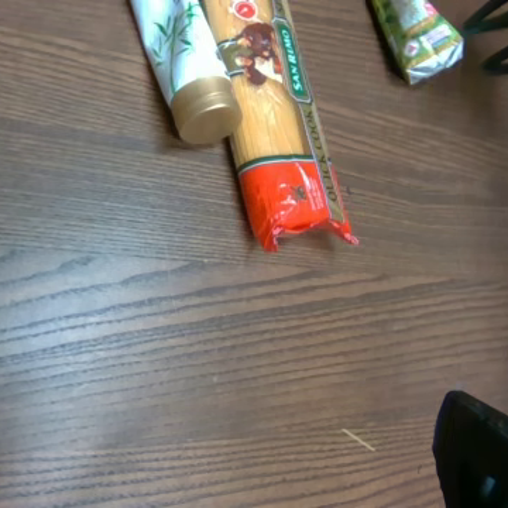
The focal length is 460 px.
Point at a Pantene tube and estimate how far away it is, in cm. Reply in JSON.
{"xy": [177, 35], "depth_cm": 33.3}
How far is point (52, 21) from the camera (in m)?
0.332
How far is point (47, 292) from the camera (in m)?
0.285
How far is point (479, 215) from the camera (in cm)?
46.3
